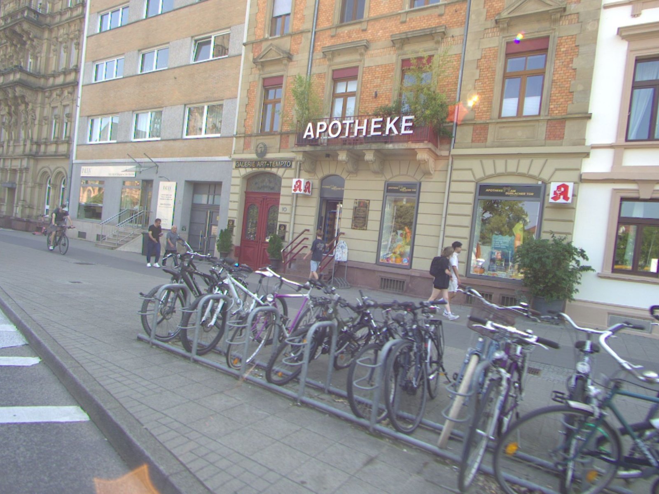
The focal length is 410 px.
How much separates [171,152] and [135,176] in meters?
2.99

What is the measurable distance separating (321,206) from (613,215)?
29.8 ft

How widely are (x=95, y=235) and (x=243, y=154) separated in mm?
11606

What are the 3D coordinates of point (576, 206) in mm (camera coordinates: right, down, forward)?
(6541, -1042, 10682)

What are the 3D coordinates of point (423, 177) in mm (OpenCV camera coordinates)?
(3019, -2148, 13057)

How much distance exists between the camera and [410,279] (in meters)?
13.1

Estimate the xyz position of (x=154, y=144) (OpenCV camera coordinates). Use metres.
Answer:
(-8.79, -4.96, 20.76)

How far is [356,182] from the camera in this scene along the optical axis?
14358 millimetres

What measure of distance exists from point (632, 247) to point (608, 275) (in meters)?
1.19

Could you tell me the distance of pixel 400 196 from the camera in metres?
13.5

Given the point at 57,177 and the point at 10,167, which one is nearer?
the point at 57,177

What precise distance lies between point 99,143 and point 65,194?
167 inches

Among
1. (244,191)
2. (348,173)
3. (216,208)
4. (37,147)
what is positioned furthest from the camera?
(37,147)

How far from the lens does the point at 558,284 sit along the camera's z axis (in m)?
10.1

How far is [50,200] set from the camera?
2615 cm

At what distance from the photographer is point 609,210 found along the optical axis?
1040 centimetres

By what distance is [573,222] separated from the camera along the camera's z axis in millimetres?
10687

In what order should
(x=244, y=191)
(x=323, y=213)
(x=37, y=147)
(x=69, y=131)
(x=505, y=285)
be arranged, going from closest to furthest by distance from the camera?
1. (x=505, y=285)
2. (x=323, y=213)
3. (x=244, y=191)
4. (x=69, y=131)
5. (x=37, y=147)

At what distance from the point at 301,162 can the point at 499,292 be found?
25.8 ft

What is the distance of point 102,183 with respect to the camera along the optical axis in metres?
26.3

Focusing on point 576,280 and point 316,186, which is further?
point 316,186

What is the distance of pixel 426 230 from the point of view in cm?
1290
